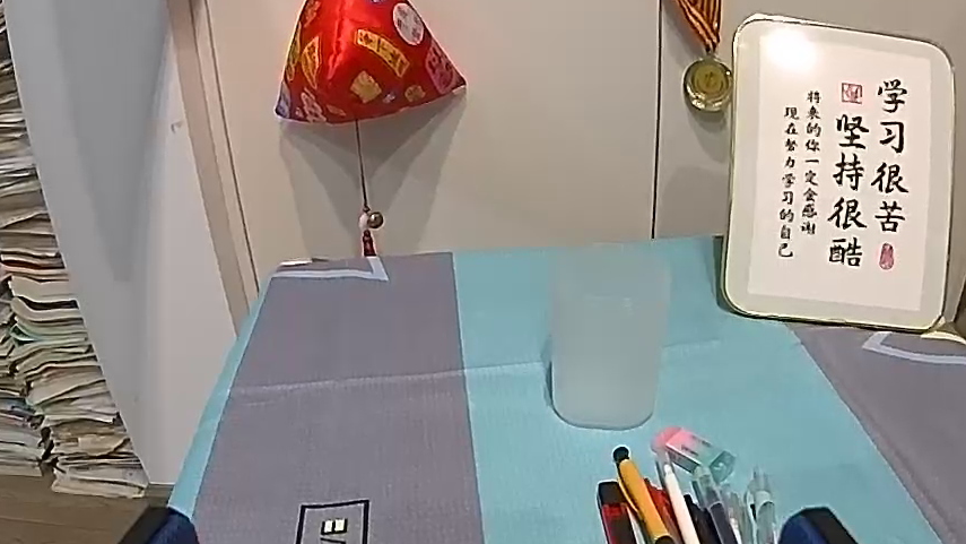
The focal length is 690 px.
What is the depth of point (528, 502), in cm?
37.1
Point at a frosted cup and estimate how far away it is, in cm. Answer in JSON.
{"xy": [609, 294], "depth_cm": 38.0}
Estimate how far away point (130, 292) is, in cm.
80.8
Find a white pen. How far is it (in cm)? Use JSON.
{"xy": [666, 473], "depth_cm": 37.4}
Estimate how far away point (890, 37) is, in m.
0.467
